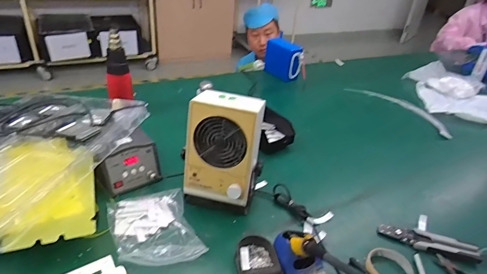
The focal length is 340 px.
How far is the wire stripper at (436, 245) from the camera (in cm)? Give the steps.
Opposite edges: (376, 230), (482, 254)
Real size ~ 23.2 cm
Size in pixels = sqrt((482 - 376)**2 + (254 - 230)**2) = 109 px
Distance from the camera = focal length * real size / size in pixels = 340 * 23.2 / 109 = 72.4 cm
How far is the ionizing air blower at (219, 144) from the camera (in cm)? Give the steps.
Opposite edges: (222, 91), (222, 209)
Real size ~ 25.9 cm
Size in pixels = 209 - 91 = 118 px
Distance from the camera = focal length * real size / size in pixels = 340 * 25.9 / 118 = 74.6 cm
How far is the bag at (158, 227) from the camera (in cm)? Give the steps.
Opposite edges: (118, 259), (205, 245)
Real size ~ 18.1 cm
Size in pixels = sqrt((205 - 118)**2 + (259 - 245)**2) = 88 px
Distance from the camera = focal length * real size / size in pixels = 340 * 18.1 / 88 = 69.9 cm
